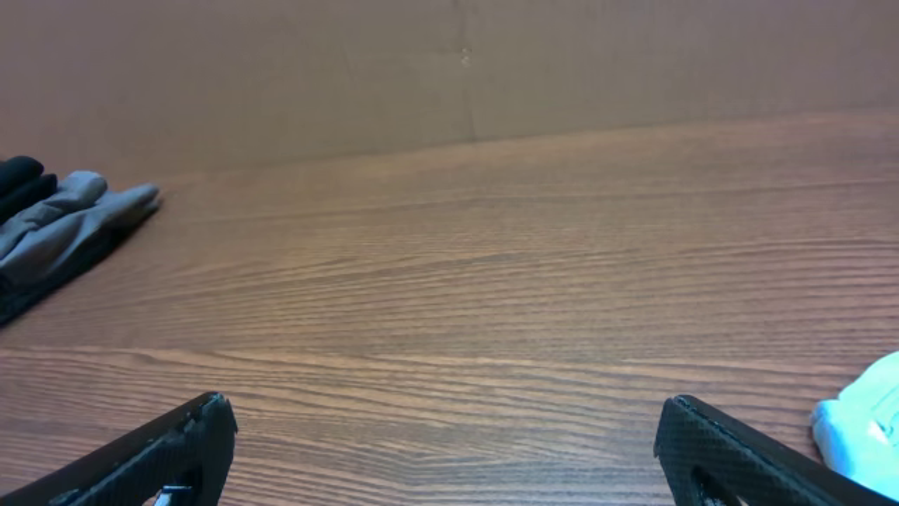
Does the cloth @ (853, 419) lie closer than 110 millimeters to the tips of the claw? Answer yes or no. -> No
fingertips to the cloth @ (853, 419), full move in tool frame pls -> 192 millimeters right / 90 millimeters down / 91 millimeters forward
